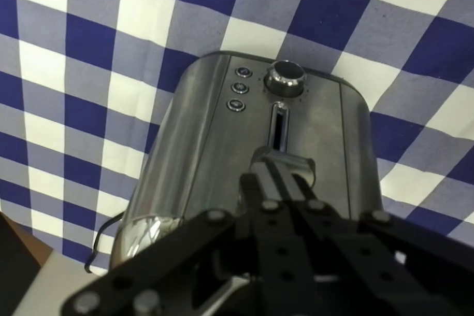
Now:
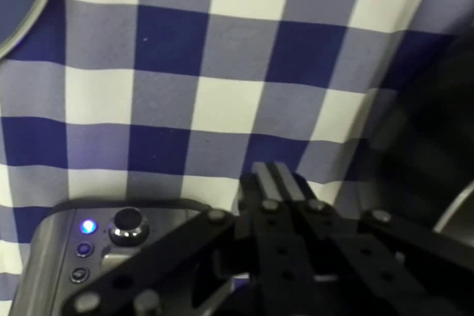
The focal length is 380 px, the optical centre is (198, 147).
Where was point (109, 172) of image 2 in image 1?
[267, 30]
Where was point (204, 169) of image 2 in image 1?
[368, 48]
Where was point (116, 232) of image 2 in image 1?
[276, 77]
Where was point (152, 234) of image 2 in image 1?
[305, 91]
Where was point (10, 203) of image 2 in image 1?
[163, 42]
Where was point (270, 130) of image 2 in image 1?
[460, 15]
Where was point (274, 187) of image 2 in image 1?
on the gripper
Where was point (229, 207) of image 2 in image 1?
[375, 99]
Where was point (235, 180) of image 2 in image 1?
[397, 70]
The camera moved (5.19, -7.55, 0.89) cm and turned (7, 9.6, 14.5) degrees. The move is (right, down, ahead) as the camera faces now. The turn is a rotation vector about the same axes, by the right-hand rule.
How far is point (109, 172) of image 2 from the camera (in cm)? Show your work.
Match in image 1: (267, 30)
Lens distortion: small
With the camera's turn undone = (267, 30) rotated by (-7, -9.6, -14.5) degrees = (178, 75)
Parallax in y = 75 - 172 = -97 px
Pixels from centre = 75 - 147 = -72 px
Depth = (focal length * move down - pixels from centre * move ahead) / parallax = (380 * (-7.55) - (-72) * 0.89) / (-97) = (-2869 - (-64.08)) / (-97) = -2804.92 / (-97) = 28.9 cm
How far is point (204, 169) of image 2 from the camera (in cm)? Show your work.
Match in image 1: (368, 48)
Lens distortion: small
With the camera's turn undone = (368, 48) rotated by (-7, -9.6, -14.5) degrees = (272, 71)
Parallax in y = 71 - 169 = -98 px
Pixels from centre = 71 - 147 = -76 px
Depth = (focal length * move down - pixels from centre * move ahead) / parallax = (380 * (-7.55) - (-76) * 0.89) / (-98) = (-2869 - (-67.64)) / (-98) = -2801.36 / (-98) = 28.6 cm
